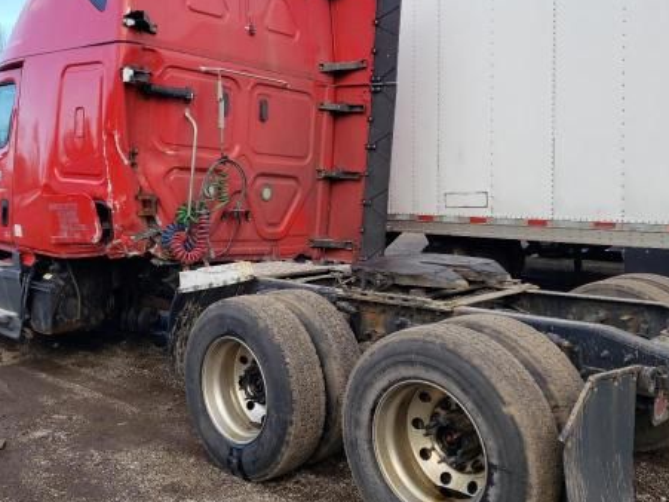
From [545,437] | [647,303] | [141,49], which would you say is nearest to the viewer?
[545,437]

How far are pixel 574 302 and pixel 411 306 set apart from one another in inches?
43.0

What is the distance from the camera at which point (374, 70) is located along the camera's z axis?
19.9ft

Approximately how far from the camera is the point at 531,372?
3.01m

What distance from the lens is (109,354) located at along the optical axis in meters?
6.95

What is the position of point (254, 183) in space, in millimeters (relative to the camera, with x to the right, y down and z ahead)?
(-638, -537, 5810)

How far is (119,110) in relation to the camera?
16.4ft

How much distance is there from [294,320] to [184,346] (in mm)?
1246

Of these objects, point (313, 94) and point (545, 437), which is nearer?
point (545, 437)

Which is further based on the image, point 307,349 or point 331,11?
point 331,11

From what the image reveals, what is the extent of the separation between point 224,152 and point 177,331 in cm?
146

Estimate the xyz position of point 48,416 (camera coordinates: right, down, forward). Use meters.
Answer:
(-2.01, 1.16, 5.12)

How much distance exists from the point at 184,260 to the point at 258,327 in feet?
5.03

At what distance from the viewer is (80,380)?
605 centimetres

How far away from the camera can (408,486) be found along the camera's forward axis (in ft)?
10.9

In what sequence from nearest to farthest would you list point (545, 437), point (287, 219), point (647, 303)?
point (545, 437), point (647, 303), point (287, 219)

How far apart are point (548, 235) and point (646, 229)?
766mm

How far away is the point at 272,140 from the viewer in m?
5.90

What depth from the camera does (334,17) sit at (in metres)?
6.31

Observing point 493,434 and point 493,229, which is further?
point 493,229

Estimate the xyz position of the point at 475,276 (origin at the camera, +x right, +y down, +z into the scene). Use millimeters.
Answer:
(808, 147, 4268)

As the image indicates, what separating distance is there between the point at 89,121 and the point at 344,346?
264cm

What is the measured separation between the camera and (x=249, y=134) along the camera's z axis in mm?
5756
